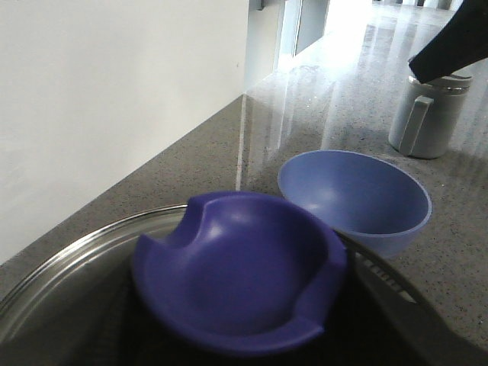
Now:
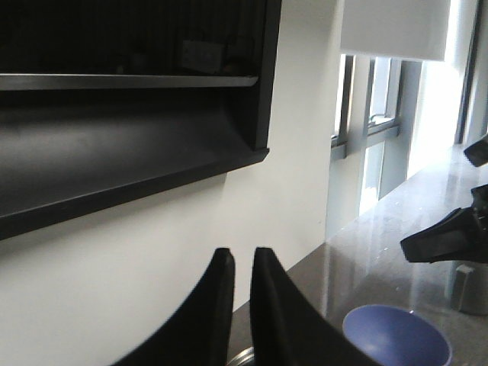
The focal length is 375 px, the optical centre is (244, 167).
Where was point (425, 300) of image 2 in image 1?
[365, 148]
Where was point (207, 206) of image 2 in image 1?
out of view
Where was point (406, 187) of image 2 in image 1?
[329, 38]
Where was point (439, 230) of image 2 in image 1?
moved
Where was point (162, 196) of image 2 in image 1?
out of view
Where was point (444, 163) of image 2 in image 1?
[364, 17]
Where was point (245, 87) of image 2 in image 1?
out of view
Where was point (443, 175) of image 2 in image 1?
[365, 28]
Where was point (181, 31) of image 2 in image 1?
out of view
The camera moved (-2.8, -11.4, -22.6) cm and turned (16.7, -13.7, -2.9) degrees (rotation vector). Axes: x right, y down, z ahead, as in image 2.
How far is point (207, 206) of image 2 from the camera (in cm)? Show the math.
In image 1: out of view, so can't triangulate
Depth: about 58.2 cm
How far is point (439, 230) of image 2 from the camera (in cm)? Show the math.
In image 1: it moved, so can't triangulate
Depth: about 37.1 cm
